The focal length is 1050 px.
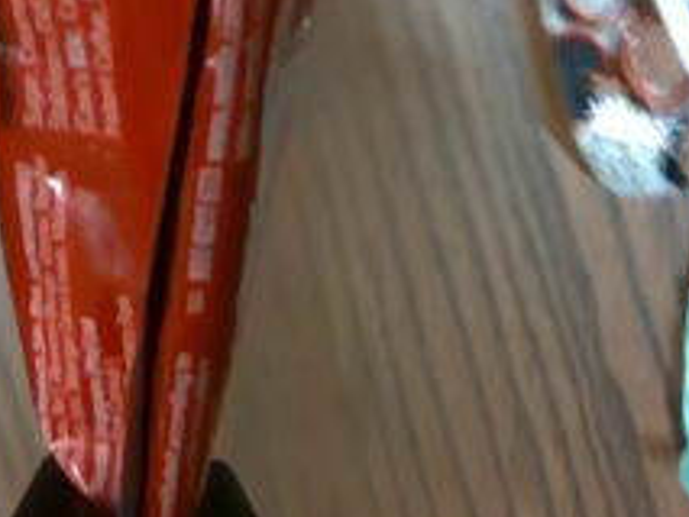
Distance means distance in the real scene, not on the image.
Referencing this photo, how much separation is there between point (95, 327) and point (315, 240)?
20.2 centimetres

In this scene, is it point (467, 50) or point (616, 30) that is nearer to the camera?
point (616, 30)

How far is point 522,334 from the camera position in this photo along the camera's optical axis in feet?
0.929

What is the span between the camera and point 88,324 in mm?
77

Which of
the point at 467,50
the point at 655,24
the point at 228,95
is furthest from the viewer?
the point at 467,50

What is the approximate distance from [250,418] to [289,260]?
4.5 centimetres

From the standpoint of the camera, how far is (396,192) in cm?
27.6

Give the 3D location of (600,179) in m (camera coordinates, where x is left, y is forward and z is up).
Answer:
(-0.058, 0.258, 0.019)

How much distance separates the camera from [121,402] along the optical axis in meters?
0.078

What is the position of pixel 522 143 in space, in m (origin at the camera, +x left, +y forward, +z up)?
(-0.043, 0.272, 0.029)

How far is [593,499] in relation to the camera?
29.2 centimetres

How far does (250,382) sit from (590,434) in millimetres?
87

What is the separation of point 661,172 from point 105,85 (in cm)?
19.8

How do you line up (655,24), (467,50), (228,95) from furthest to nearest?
(467,50)
(655,24)
(228,95)

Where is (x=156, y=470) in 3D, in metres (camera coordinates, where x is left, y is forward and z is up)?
(0.014, 0.078, -0.016)

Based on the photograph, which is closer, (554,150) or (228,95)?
(228,95)

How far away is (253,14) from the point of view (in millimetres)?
71

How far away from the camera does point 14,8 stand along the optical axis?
0.072m

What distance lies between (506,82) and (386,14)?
1.34 inches

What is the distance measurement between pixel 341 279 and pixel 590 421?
0.235 feet

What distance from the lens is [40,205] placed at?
7.7 centimetres

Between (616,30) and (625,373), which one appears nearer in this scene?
(616,30)

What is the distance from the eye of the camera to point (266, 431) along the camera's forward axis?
291 millimetres
